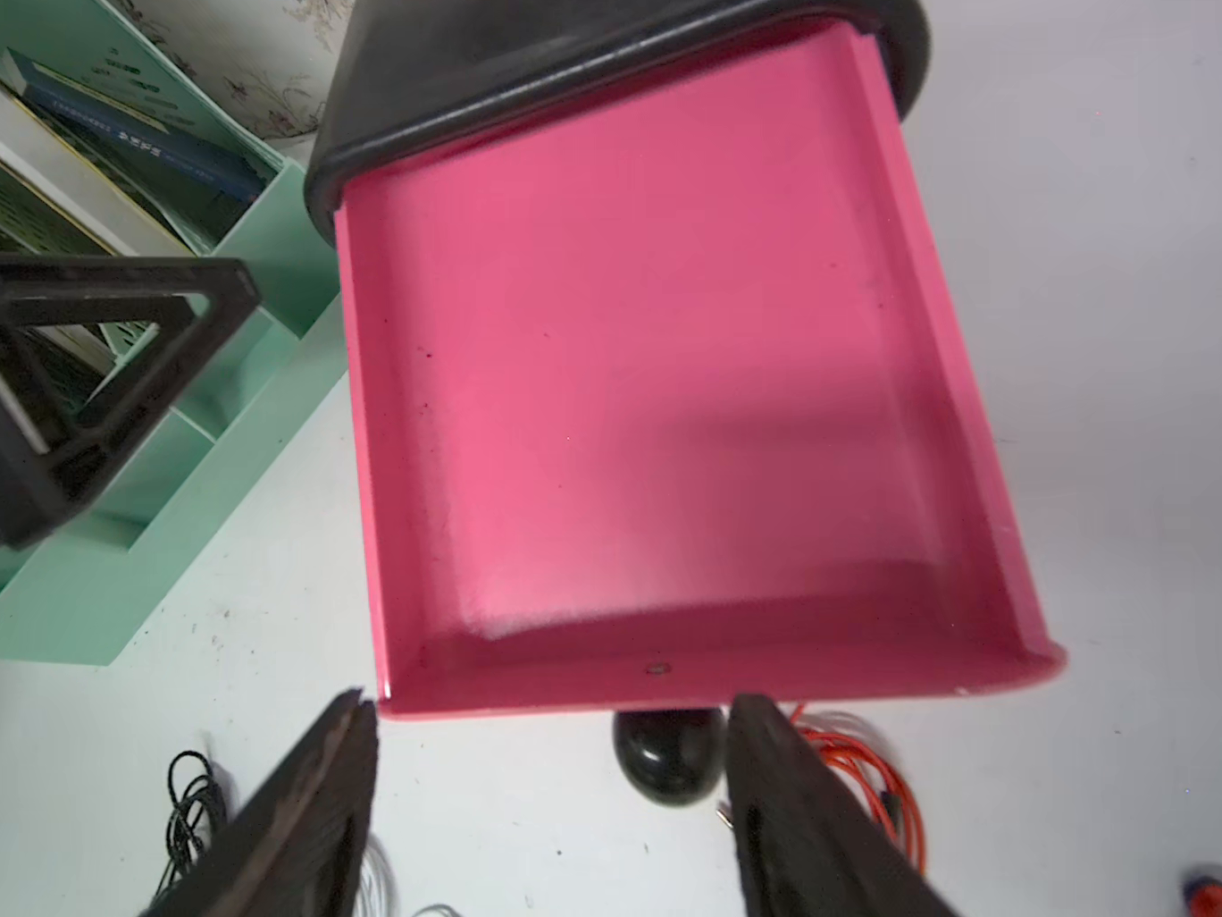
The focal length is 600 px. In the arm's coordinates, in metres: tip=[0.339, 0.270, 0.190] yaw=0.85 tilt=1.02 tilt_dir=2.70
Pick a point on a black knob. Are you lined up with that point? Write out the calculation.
Black knob: pixel (663, 765)
Spot straight below the gripper: (655, 729)
Offset right in the image ≈ 0.001 m
Offset up in the image ≈ -0.007 m
Image right, in the arm's axes = (cos(yaw), sin(yaw)) = (cos(0.85), sin(0.85)) = (0.660, 0.751)
Image up, in the arm's axes = (-sin(yaw), cos(yaw)) = (-0.751, 0.660)
Move = offset right × image right + offset up × image up = 0.001 × (0.660, 0.751) + (-0.007) × (-0.751, 0.660) = (0.006, -0.004) m
New position = tip + move = (0.339, 0.270) + (0.006, -0.004) = (0.345, 0.266) m
Distance to move = √(0.006² + (-0.004)²) = 0.007 m
Lined up (within 0.02 m)? 0.007 < 0.02, so yes
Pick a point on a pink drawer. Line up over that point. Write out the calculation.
Pink drawer: pixel (649, 370)
Spot straight below the gripper: (655, 729)
Offset right in the image ≈ 0.008 m
Offset up in the image ≈ 0.094 m
Image right, in the arm's axes = (cos(yaw), sin(yaw)) = (cos(0.85), sin(0.85)) = (0.660, 0.751)
Image up, in the arm's axes = (-sin(yaw), cos(yaw)) = (-0.751, 0.660)
Move = offset right × image right + offset up × image up = 0.008 × (0.660, 0.751) + 0.094 × (-0.751, 0.660) = (-0.065, 0.068) m
New position = tip + move = (0.339, 0.270) + (-0.065, 0.068) = (0.274, 0.338) m
Distance to move = √((-0.065)² + 0.068²) = 0.094 m
Lined up already (within 0.02 m)? 0.094 ≥ 0.02, so no
